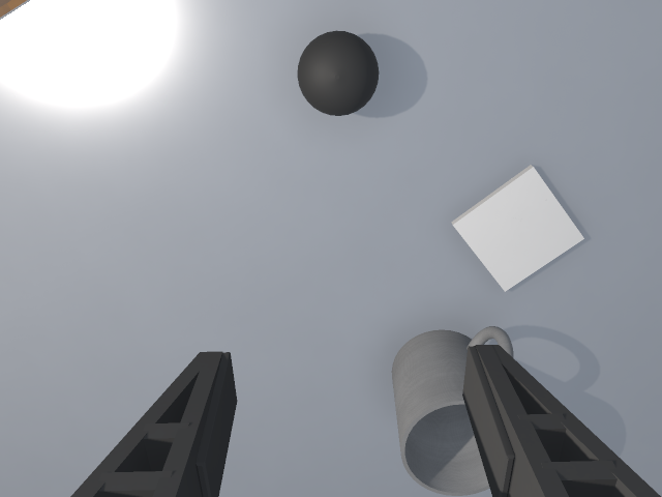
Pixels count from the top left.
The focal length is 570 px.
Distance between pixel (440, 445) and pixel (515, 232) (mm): 188
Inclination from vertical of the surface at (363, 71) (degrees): 50
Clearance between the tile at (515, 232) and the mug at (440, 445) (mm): 33
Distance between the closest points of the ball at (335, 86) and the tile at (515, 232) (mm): 121
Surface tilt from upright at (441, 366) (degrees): 0
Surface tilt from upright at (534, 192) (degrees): 90
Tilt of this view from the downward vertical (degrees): 21
